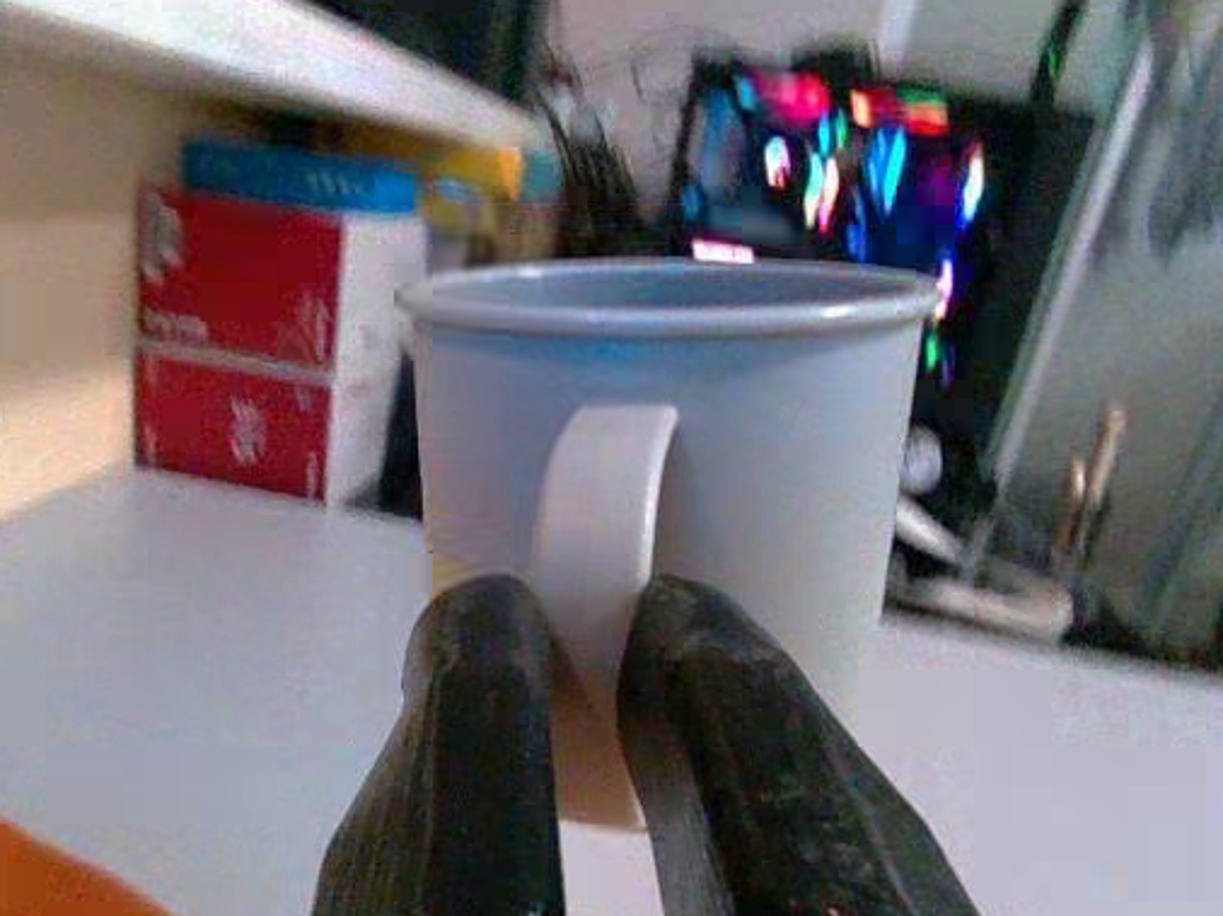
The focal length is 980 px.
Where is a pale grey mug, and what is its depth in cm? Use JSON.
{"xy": [656, 458], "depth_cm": 10.3}
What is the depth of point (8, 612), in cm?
51.7
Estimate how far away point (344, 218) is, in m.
0.660
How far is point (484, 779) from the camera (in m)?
0.065
